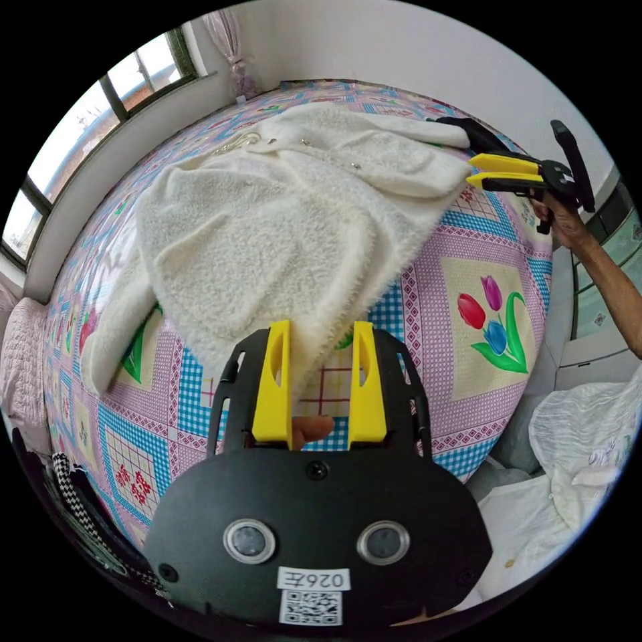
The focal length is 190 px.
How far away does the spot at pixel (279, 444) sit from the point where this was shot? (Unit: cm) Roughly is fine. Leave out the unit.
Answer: 6
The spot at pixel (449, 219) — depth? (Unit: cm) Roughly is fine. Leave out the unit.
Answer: 19
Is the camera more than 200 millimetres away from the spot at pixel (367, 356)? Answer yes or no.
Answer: No.
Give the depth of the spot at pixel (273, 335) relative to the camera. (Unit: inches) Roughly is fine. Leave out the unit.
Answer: 4
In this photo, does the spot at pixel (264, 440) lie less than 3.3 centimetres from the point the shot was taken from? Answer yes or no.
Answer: No.
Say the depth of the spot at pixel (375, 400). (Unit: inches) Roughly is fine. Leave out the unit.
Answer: 3
